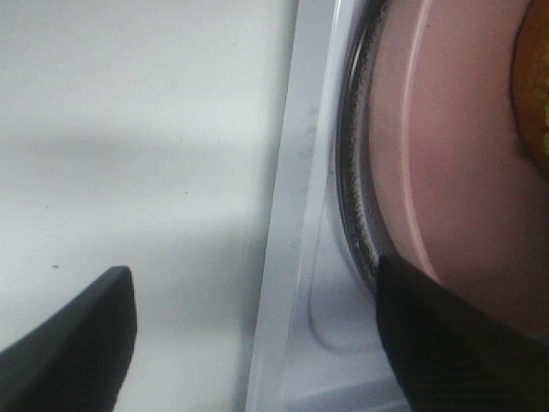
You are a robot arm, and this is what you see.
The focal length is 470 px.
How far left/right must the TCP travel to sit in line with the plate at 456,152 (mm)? Around 92 mm to the right.
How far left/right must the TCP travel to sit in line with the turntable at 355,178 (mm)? Around 43 mm to the right.
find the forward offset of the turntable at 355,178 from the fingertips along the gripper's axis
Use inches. 2.8 in along the approach axis.
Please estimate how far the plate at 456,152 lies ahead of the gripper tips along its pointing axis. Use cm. Roughly 9.2 cm.
